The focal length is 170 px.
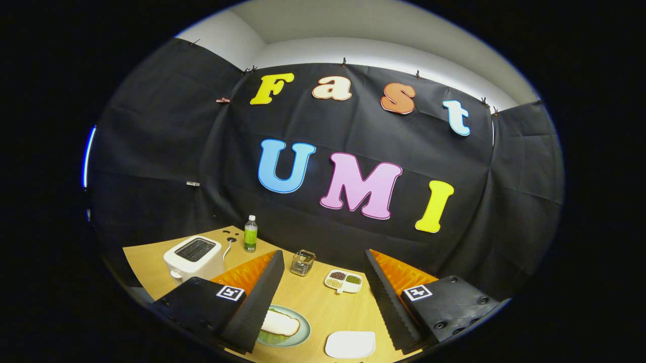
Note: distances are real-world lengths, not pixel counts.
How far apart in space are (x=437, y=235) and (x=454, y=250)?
0.617 ft

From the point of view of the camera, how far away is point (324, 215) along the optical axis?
78.0cm

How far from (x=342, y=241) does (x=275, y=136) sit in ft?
2.39

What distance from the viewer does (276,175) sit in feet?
2.75

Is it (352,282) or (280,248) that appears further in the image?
(280,248)

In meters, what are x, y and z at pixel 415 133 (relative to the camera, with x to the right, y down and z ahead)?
(0.439, -0.316, 0.707)

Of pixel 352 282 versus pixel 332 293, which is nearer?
pixel 332 293

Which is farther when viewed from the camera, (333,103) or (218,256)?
(333,103)

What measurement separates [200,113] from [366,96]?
43.37 inches

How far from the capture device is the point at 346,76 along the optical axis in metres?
0.78

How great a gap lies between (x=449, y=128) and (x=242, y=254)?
4.154 feet

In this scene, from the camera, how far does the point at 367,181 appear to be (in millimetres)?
747

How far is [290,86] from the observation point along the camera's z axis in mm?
851

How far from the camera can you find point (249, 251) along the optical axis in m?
0.66

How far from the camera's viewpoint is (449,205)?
0.67m

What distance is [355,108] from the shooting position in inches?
30.26

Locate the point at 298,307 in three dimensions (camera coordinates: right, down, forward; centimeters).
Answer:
(-9.4, 44.2, 39.0)
